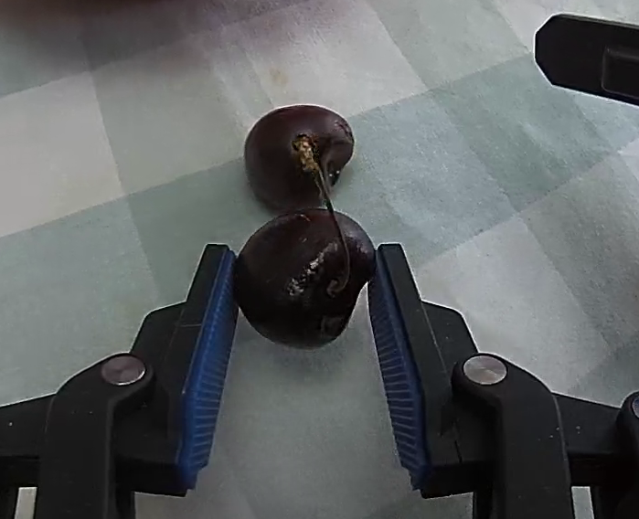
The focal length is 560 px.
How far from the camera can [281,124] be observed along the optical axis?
14.8 centimetres

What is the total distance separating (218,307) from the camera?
10.6cm

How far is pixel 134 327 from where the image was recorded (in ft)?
0.46

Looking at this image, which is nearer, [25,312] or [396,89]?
[25,312]

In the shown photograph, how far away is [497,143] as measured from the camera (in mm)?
178

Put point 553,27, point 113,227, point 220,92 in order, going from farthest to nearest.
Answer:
point 220,92 > point 113,227 > point 553,27

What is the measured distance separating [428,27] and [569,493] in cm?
18.0

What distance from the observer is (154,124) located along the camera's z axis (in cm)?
16.7

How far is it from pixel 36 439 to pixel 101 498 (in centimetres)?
2.0

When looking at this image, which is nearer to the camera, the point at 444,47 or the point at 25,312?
the point at 25,312

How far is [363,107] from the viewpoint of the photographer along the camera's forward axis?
179mm

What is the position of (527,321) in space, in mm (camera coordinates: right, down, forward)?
(58, 20, 152)

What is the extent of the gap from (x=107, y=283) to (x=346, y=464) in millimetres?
77

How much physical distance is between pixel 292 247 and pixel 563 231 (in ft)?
0.32

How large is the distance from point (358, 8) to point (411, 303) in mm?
139

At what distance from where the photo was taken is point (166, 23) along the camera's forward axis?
18.5cm

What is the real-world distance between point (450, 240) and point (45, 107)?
0.14 meters

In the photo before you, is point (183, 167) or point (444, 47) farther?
point (444, 47)

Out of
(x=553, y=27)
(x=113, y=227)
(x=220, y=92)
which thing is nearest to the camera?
(x=553, y=27)

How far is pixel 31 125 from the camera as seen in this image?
16.1cm

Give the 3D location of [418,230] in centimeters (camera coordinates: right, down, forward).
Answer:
(2.8, -0.8, 16.2)

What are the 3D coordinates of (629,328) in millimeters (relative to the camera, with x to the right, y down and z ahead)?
(93, 26, 153)

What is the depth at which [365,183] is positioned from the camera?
0.17 meters
